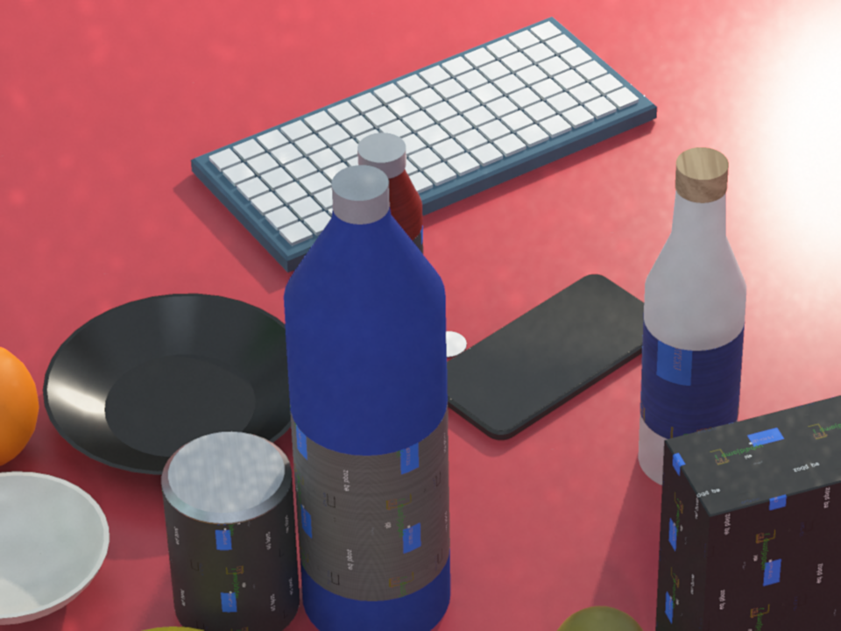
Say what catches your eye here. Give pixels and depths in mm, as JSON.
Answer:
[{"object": "bottle", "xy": [692, 315], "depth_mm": 1794}, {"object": "can", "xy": [231, 534], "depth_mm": 1728}]

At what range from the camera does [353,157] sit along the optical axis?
2.115 metres

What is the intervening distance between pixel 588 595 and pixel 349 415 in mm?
231

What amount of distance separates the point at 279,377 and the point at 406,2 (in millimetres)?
431

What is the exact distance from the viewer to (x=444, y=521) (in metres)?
1.763

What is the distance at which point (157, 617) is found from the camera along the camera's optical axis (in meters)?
1.814

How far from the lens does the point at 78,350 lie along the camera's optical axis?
1963mm

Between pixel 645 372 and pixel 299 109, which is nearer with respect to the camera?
pixel 645 372

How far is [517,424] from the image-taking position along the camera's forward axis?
1.921 metres

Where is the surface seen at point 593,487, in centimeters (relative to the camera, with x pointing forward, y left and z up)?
(188.9, -10.6, -10.5)

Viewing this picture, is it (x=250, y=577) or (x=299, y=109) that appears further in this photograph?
(x=299, y=109)

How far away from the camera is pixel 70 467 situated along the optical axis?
75.23 inches

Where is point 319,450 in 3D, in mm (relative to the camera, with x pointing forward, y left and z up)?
(1700, 56, -74)

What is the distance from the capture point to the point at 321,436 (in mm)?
1691

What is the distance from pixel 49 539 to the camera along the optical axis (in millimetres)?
1856

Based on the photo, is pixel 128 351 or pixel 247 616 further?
pixel 128 351

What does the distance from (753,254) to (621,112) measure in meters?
0.162

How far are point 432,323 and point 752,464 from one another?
0.186 metres
